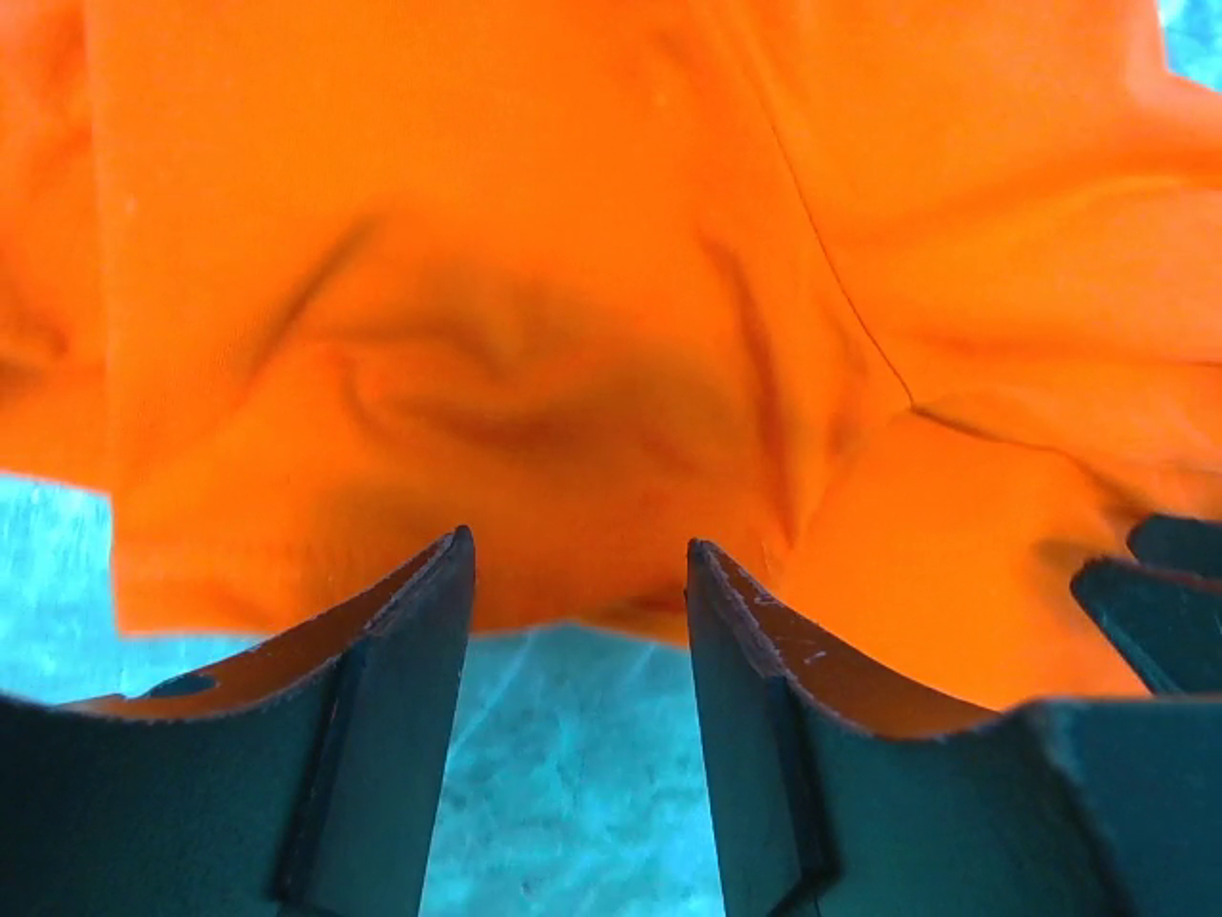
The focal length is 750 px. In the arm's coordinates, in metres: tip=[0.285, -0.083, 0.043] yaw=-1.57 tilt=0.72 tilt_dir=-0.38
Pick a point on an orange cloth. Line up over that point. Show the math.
Orange cloth: at (829, 287)
Going straight down, the gripper lands at: (547, 514)
Gap right in the image ≈ 0.061 m
Gap up in the image ≈ 0.052 m
Image right, in the arm's axes = (cos(yaw), sin(yaw)) = (cos(-1.57), sin(-1.57)) = (0.001, -1.000)
Image up, in the arm's axes = (-sin(yaw), cos(yaw)) = (1.000, 0.001)
Move = gap right × image right + gap up × image up = 0.061 × (0.001, -1.000) + 0.052 × (1.000, 0.001) = (0.052, -0.061) m
Goal = tip + move = (0.285, -0.083) + (0.052, -0.061) = (0.337, -0.144) m
Distance to move = √(0.052² + (-0.061)²) = 0.080 m
Lined up before moving (within 0.02 m)? 0.080 ≥ 0.02, so no
